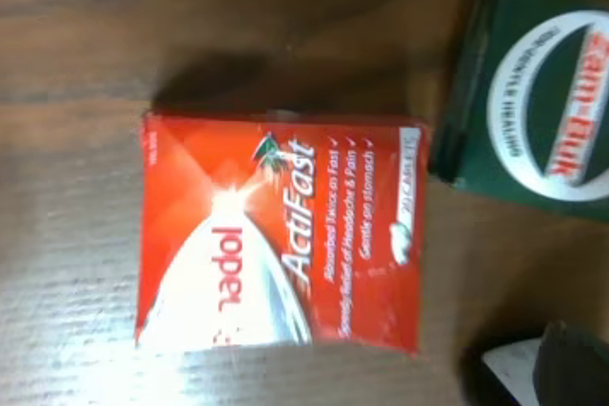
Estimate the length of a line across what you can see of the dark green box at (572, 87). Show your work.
Actual size ≈ 6.2 cm
Edge pixels: (541, 208), (595, 1)
Size in pixels = sqrt((595 - 541)^2 + (208 - 1)^2) = 214 px
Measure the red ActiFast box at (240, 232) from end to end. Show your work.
Actual size ≈ 8.1 cm
Edge pixels: (144, 230), (420, 238)
Size in pixels = sqrt((420 - 144)^2 + (238 - 230)^2) = 276 px
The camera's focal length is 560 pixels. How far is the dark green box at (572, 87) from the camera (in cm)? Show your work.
Depth = focal length * actual size / size in pixels = 560 * 6.2 / 214 = 16.2 cm
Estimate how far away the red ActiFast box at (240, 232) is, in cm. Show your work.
Depth = focal length * actual size / size in pixels = 560 * 8.1 / 276 = 16.4 cm
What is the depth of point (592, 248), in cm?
19.4
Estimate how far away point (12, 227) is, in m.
0.191
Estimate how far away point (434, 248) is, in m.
0.194
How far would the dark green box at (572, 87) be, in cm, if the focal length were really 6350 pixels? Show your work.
Depth = focal length * actual size / size in pixels = 6350 * 6.2 / 214 = 184.0 cm
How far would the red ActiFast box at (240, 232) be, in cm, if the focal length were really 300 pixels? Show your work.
Depth = focal length * actual size / size in pixels = 300 * 8.1 / 276 = 8.8 cm
